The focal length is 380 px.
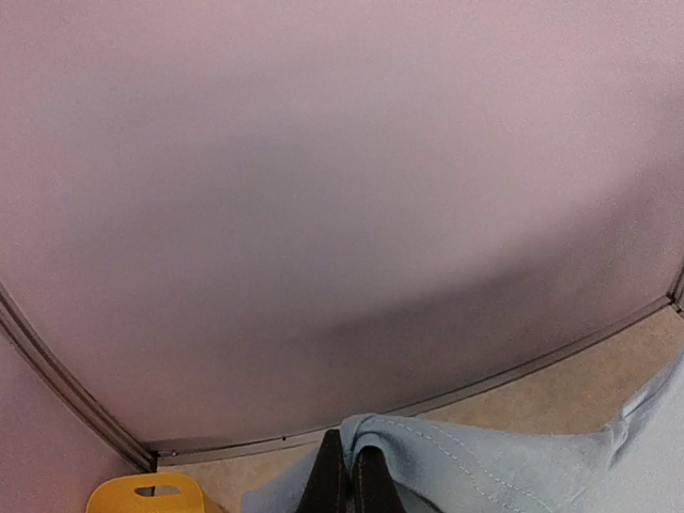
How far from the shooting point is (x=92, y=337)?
0.423 m

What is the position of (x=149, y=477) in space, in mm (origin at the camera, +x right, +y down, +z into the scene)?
(-280, 318, 432)

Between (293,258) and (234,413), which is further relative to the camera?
(234,413)

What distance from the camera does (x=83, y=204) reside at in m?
0.333

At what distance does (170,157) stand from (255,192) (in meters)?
0.094

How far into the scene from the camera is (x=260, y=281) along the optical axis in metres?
0.427

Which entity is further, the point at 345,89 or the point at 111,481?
the point at 111,481

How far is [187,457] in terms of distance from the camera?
574 mm

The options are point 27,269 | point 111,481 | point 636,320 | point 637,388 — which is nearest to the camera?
point 27,269

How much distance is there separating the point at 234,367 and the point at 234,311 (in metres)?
0.102

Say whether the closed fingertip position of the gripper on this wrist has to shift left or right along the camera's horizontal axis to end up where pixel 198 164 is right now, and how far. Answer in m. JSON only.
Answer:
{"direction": "left", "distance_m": 0.141}

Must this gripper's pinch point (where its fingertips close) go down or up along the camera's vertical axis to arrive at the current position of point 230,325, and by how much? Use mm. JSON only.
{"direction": "down", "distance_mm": 34}

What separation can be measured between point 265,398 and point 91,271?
0.312 meters

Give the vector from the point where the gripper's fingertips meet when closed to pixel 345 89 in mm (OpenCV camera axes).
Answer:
(1, -208, 236)

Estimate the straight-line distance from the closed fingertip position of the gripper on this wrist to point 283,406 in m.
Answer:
0.507

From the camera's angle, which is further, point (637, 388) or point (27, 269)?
point (637, 388)

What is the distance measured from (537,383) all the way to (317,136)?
1.805 feet

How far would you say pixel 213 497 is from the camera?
503 mm

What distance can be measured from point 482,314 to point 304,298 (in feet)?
0.876

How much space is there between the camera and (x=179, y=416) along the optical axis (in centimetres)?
53.5

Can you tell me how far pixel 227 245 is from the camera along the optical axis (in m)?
0.394

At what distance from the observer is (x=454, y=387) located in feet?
2.025

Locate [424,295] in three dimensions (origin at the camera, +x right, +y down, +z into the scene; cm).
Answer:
(10.7, 5.0, 48.5)

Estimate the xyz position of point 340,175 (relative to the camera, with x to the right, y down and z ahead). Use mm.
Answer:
(-3, -82, 377)

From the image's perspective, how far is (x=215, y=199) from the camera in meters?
0.364

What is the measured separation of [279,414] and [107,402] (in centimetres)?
28.7

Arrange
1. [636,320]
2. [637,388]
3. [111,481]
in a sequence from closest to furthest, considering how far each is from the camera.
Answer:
[111,481] < [637,388] < [636,320]
